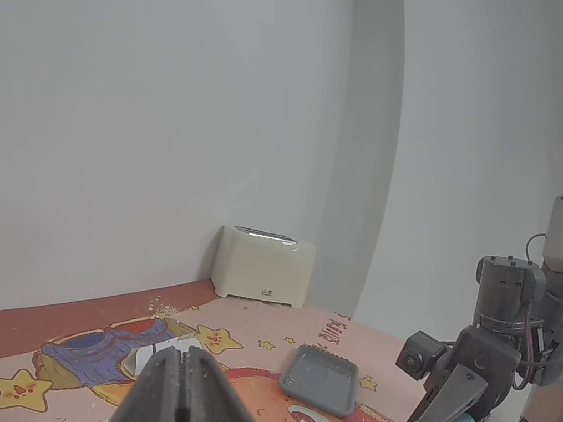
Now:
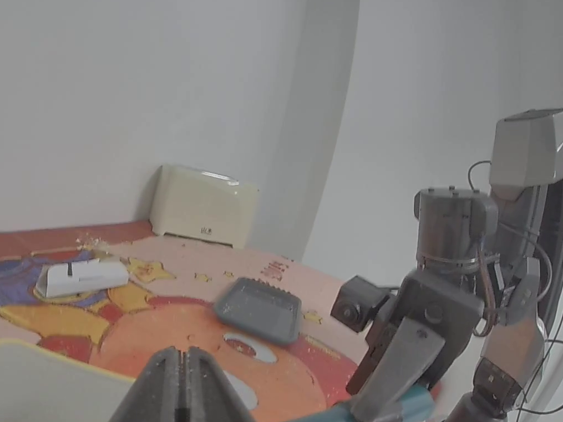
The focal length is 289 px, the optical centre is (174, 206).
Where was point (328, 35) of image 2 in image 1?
[375, 76]
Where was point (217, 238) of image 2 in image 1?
[276, 298]
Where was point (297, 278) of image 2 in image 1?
[353, 341]
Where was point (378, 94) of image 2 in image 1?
[429, 135]
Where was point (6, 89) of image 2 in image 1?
[86, 175]
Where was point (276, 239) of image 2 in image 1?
[329, 284]
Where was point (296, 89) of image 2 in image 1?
[346, 132]
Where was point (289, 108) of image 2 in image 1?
[340, 152]
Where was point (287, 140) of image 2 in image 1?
[339, 184]
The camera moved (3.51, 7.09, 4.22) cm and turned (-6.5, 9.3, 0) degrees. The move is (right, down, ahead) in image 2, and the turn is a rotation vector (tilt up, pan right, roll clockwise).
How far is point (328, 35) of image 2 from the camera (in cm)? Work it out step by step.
Same point in image 1: (375, 76)
Lens distortion: too large to triangulate
Depth by eye: about 127.1 cm
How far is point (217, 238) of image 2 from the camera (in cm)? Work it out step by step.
Same point in image 1: (276, 298)
Lens distortion: too large to triangulate
Depth by eye: about 66.4 cm
